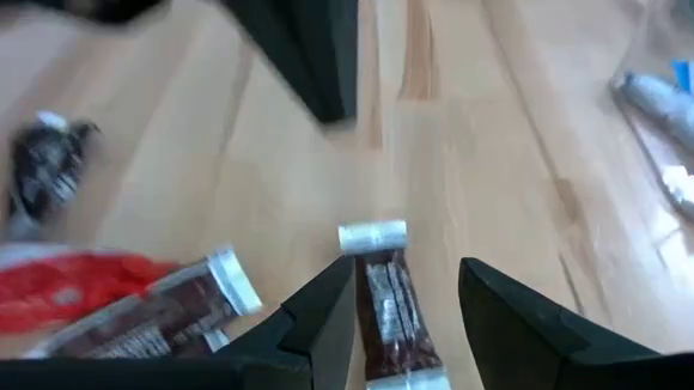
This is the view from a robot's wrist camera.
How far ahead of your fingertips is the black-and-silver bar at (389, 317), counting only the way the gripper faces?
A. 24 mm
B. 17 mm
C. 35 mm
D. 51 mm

C. 35 mm

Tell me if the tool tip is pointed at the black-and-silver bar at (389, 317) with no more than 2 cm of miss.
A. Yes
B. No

B. No

